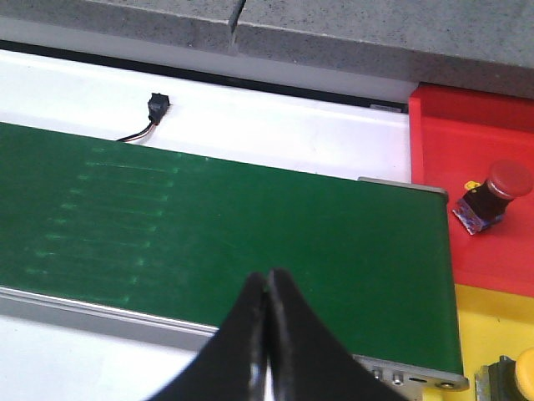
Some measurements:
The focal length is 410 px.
The vertical direction in the picture that takes the red button at pixel (x=511, y=177) to the yellow button at pixel (x=526, y=361) is down.
To avoid the yellow button at pixel (x=526, y=361), the gripper should sidestep left.
Direction to move the gripper sideways, toward the red button at pixel (x=511, y=177): right.
